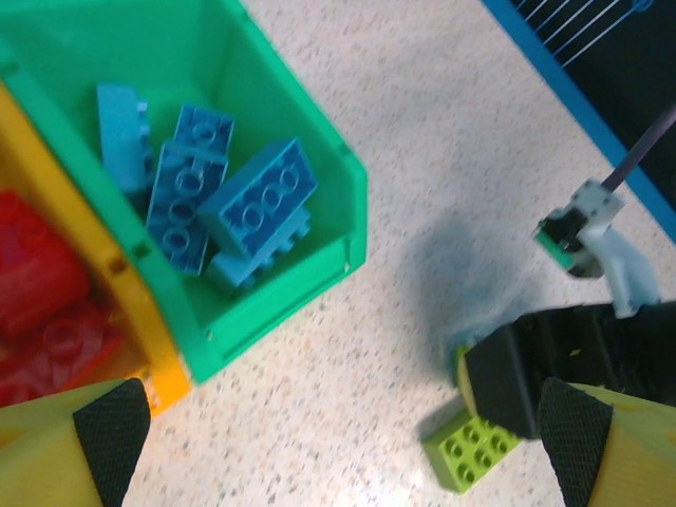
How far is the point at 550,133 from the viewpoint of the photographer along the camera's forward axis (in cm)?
43.7

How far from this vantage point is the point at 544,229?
0.252m

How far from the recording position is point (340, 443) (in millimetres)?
243

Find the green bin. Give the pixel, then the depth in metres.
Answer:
[306,137], 0.222 metres

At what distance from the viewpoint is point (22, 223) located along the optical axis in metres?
0.154

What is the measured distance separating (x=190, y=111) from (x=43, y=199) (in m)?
0.114

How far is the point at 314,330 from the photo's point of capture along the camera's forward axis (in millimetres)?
259

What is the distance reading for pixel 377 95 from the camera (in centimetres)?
34.9

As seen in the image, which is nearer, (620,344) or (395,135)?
(620,344)

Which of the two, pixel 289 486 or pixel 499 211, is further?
pixel 499 211

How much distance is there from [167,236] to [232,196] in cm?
4.5

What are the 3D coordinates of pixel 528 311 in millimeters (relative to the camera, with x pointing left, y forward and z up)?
(-159, 340, -48)

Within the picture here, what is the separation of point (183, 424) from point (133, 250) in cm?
10.8

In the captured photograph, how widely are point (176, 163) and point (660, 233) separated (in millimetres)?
515

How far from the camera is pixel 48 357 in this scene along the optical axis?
6.34 inches

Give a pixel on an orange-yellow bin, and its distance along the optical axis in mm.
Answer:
[143,317], 156 mm

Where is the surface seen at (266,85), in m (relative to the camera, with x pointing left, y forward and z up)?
(0.039, 0.222, 0.091)

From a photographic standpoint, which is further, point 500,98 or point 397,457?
point 500,98

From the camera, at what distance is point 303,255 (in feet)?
0.791
